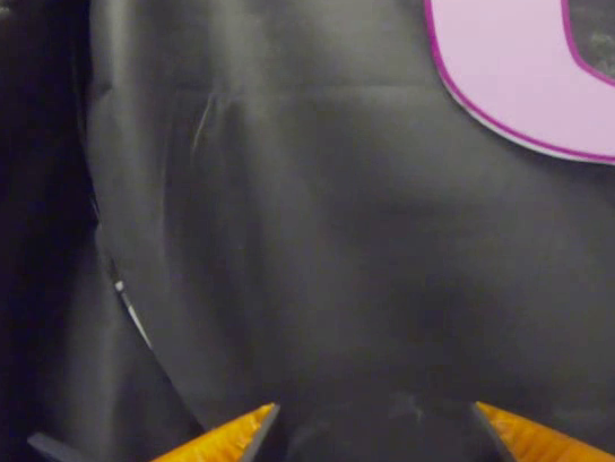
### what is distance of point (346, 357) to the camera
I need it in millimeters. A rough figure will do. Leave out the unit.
316

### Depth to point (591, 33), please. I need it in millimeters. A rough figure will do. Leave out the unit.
173

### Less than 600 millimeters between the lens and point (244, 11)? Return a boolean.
True

